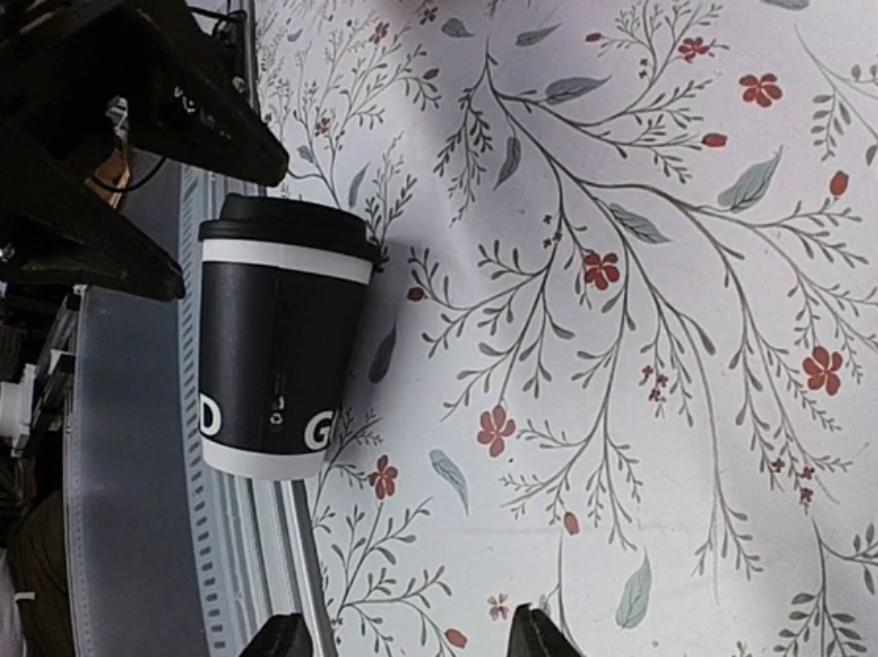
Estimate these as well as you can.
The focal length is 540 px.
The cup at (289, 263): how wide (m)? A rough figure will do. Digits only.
0.07
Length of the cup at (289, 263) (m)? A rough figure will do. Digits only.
0.12
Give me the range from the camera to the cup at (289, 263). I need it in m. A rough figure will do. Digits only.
0.21
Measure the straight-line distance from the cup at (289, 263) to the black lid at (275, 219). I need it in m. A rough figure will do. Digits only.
0.02
